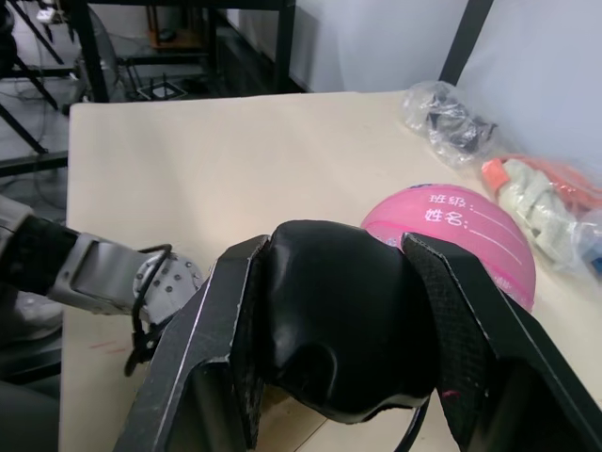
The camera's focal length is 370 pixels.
I want to know how far the surface at 135,177 is from the black handle seen at 342,330. -> 554 mm
depth check: the black handle seen at 342,330 vs the surface at 98,387, which is farther -> the surface at 98,387
Determine whether the surface at 349,370 is positioned farther from the camera than the surface at 151,193. -> nope
In this photo, does the surface at 87,197 lie less than 900 mm from the point the shot was taken from? -> yep
Distance to the surface at 135,177 exceeds distance to the surface at 330,284 by how much? -> 478 mm
how far away is the surface at 98,387 from the surface at 87,197 -> 283 mm
Is the surface at 198,187 less than 750 mm from the camera? -> yep
